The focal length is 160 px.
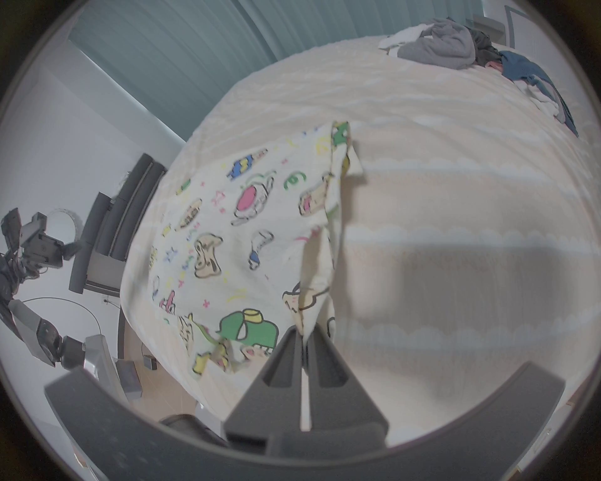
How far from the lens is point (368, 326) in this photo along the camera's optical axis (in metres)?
0.10

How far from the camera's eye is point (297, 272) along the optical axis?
9.2 cm

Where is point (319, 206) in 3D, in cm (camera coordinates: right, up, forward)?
(1.3, 2.4, 11.1)

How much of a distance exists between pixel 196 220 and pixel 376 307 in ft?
0.67

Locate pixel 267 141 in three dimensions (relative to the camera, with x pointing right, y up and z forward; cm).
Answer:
(-5.4, 16.5, 24.2)

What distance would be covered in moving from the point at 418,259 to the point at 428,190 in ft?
0.21

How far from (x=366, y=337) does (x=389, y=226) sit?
85mm

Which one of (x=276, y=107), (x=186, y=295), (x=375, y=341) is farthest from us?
(x=276, y=107)

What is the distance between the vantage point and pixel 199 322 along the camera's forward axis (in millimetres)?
110

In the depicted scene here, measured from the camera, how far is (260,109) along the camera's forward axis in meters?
0.33

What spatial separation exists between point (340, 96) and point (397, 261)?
28.7 cm

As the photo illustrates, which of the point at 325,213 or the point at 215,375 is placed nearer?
the point at 325,213

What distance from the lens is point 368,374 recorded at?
8.8 cm

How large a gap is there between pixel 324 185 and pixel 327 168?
0.054 ft

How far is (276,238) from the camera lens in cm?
11.6

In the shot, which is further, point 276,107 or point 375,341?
point 276,107

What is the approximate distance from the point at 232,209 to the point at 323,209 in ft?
0.33

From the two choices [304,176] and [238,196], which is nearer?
[304,176]

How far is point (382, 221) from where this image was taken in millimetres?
124

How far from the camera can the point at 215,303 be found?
0.11m

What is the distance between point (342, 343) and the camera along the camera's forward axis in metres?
0.10

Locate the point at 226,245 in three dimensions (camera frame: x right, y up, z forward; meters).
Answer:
(-0.064, -0.004, 0.134)

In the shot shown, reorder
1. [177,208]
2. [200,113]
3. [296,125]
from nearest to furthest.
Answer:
[177,208]
[296,125]
[200,113]
